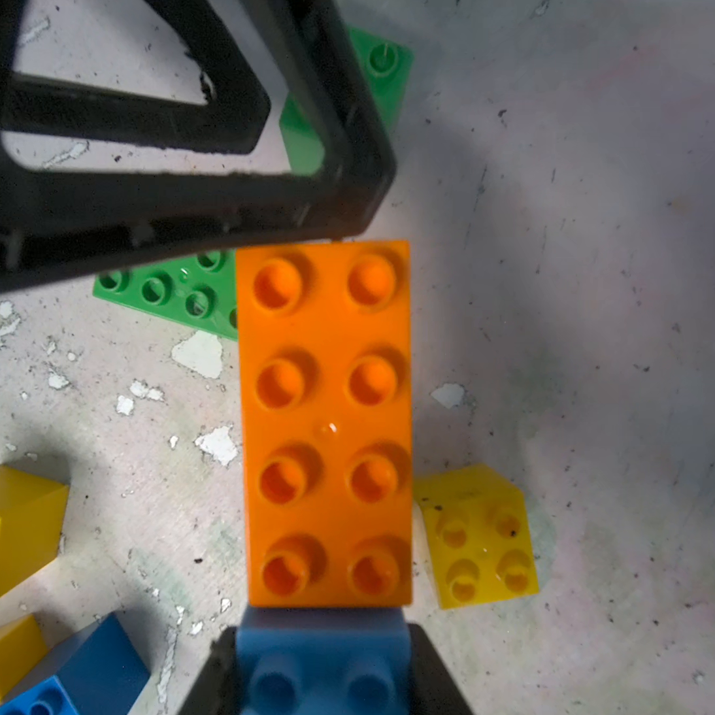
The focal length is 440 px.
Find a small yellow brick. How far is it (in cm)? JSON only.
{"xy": [479, 536], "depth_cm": 14.1}
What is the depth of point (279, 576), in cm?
8.4
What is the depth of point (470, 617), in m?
0.18
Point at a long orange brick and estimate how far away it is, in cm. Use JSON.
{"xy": [327, 428], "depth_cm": 8.2}
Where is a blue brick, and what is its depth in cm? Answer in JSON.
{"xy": [323, 693], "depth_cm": 7.8}
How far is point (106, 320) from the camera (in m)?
0.18
